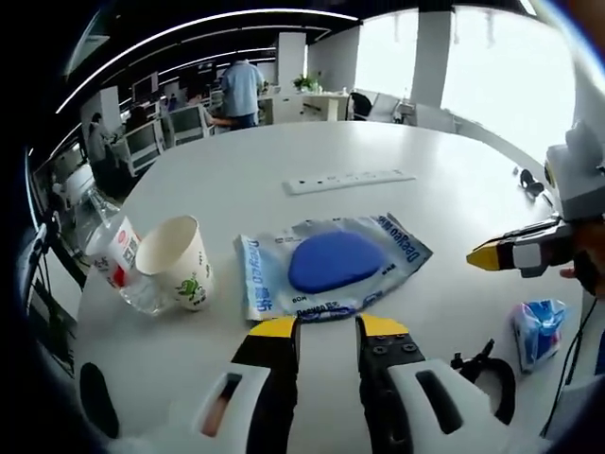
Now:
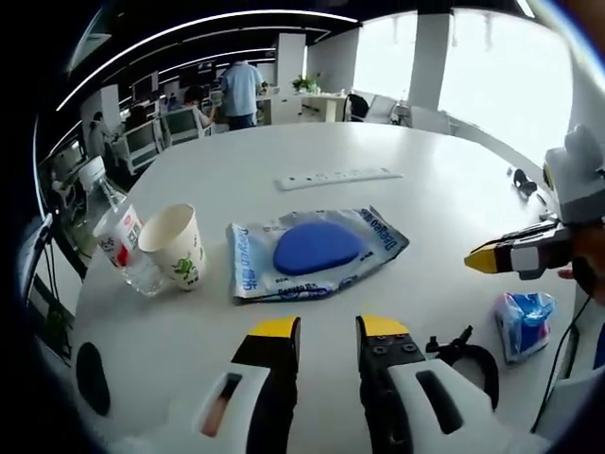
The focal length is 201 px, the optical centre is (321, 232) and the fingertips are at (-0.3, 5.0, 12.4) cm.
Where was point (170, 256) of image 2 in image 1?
[173, 278]
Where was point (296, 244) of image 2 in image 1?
[313, 257]
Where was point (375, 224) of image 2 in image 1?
[395, 233]
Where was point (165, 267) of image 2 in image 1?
[168, 287]
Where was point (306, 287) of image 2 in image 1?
[327, 306]
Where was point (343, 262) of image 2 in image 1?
[364, 276]
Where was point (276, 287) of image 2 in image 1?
[294, 307]
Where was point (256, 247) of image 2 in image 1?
[269, 261]
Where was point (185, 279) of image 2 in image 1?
[191, 300]
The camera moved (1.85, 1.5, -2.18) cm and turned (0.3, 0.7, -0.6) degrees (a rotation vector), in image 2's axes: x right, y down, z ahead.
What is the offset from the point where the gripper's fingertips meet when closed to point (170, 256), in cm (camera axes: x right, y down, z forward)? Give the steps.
Match in image 1: (173, 278)
Lens distortion: too large to triangulate
Depth ~ 14.8 cm
Right of the camera ~ -14.1 cm
Down from the camera ~ 2.2 cm
Offset = (right, down, depth) - fingertips = (-14.1, 2.2, 14.8) - (-0.3, 5.0, 12.4) = (-13.8, -2.8, 2.4) cm
Between the fingers? no
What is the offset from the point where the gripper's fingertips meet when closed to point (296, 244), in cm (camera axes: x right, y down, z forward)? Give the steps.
Match in image 1: (313, 257)
Lens distortion: small
With the camera's turn undone = (313, 257) rotated by (-0.3, -0.7, 0.6) degrees = (310, 258)
Parallax in x = 310 - 296 = 14 px
Pixels from centre = 310 - 321 = -11 px
Depth = (focal length * move right - pixels from centre * move ahead) / parallax = (201 * 1.85 - (-11) * (-2.18)) / 14 = (371.85 - 23.98) / 14 = 347.87 / 14 = 24.8 cm
Right of the camera = (x - centre x) * depth / focal length = (296 - 321) * 24.8 / 201 = -3.1 cm
Down from the camera = (y - centre y) * depth / focal length = (244 - 232) * 24.8 / 201 = 1.5 cm
Offset = (right, down, depth) - fingertips = (-3.1, 1.5, 24.8) - (-0.3, 5.0, 12.4) = (-2.8, -3.5, 12.4) cm
Between the fingers? no
